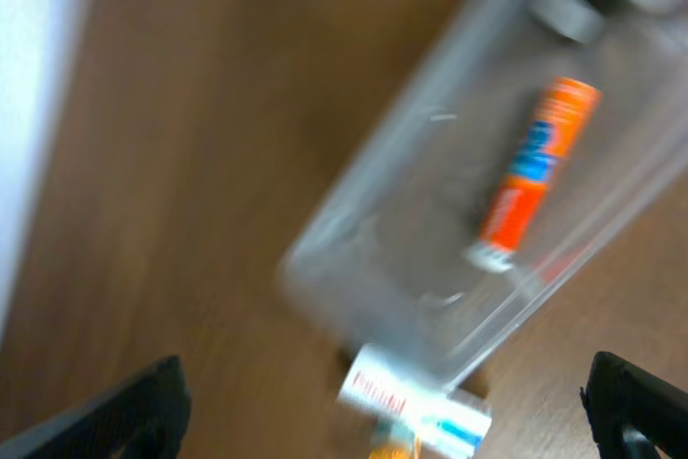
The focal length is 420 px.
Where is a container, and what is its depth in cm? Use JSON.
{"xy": [385, 284], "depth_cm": 36.6}
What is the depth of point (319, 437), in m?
0.412
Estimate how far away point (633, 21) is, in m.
0.288
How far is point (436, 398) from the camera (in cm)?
33.7
